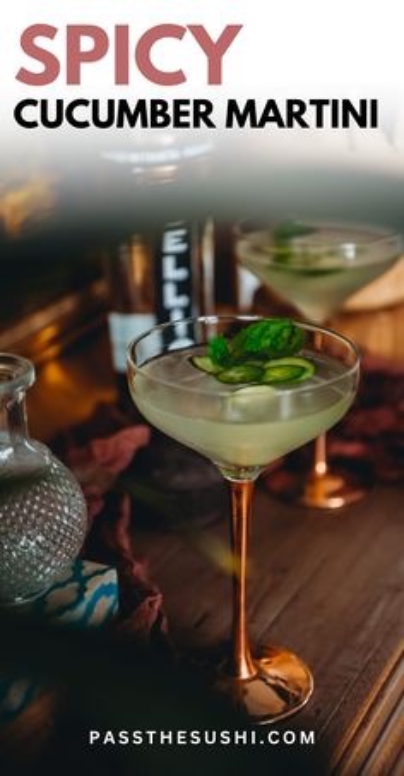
Farther one, the glass base near [319, 489] or the glass stem near [240, 574]?
The glass base, I'd say.
How far apart are the glass stem near [240, 574] and the glass base near [319, 489] in real space, point to point? I need it in centimetres. A rough figure will do.
Somewhere around 20 cm.
What's the camera depth reading for the cucumber slice garnish near [288, 370]? I need it in centimetres. A rough figure will do.
About 88 cm.
What's larger, the glass stem near [240, 574] or the glass base near [319, 489]?
Probably the glass stem.
